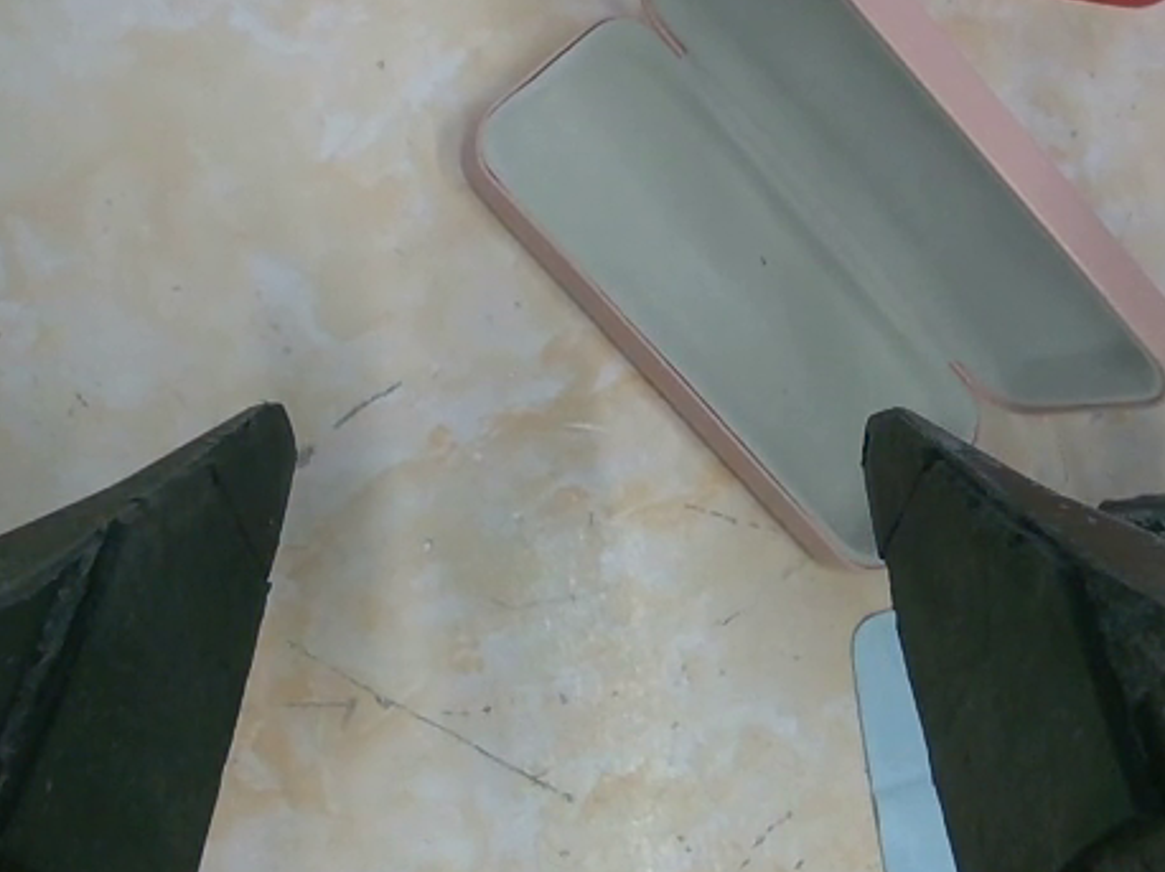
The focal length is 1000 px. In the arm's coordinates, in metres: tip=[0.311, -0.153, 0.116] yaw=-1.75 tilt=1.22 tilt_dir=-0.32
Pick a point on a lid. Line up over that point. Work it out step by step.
Lid: pixel (766, 176)
Spot straight below the gripper: (438, 510)
Error right in the picture ~ 0.094 m
Error up in the picture ~ 0.101 m
Picture right, in the arm's axes = (cos(yaw), sin(yaw)) = (cos(-1.75), sin(-1.75)) = (-0.178, -0.984)
Picture up, in the arm's axes = (-sin(yaw), cos(yaw)) = (0.984, -0.178)
Move = error right * picture right + error up * picture up = 0.094 * (-0.178, -0.984) + 0.101 * (0.984, -0.178) = (0.083, -0.110) m
Goal = tip + move = (0.311, -0.153) + (0.083, -0.110) = (0.394, -0.263) m
Distance to move = sqrt(0.083**2 + (-0.110)**2) = 0.138 m
Lined up already (within 0.02 m)? 0.138 >= 0.02, so no
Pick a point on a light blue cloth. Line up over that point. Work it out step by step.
Light blue cloth: pixel (919, 863)
Spot straight below the gripper: (438, 510)
Error right in the picture ~ 0.136 m
Error up in the picture ~ -0.087 m
Picture right, in the arm's axes = (cos(yaw), sin(yaw)) = (cos(-1.75), sin(-1.75)) = (-0.178, -0.984)
Picture up, in the arm's axes = (-sin(yaw), cos(yaw)) = (0.984, -0.178)
Move = error right * picture right + error up * picture up = 0.136 * (-0.178, -0.984) + (-0.087) * (0.984, -0.178) = (-0.110, -0.118) m
Goal = tip + move = (0.311, -0.153) + (-0.110, -0.118) = (0.201, -0.271) m
Distance to move = sqrt((-0.110)**2 + (-0.118)**2) = 0.161 m
Lined up already (within 0.02 m)? 0.161 >= 0.02, so no
